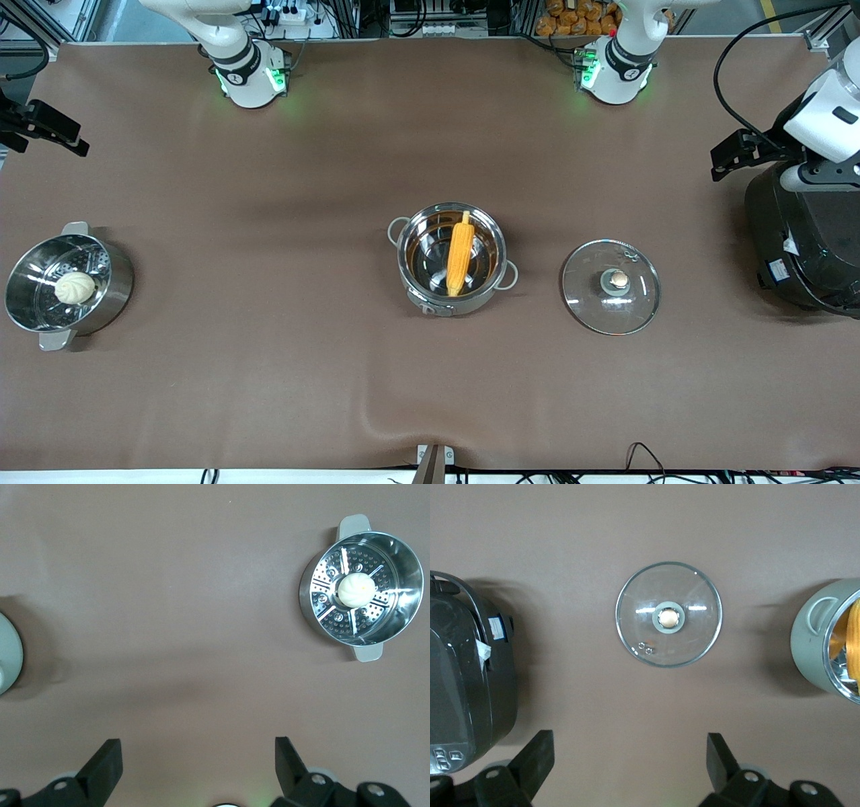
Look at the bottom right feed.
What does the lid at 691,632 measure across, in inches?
About 9.5 inches across.

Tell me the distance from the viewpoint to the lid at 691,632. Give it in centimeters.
Somewhere near 60.3 centimeters.

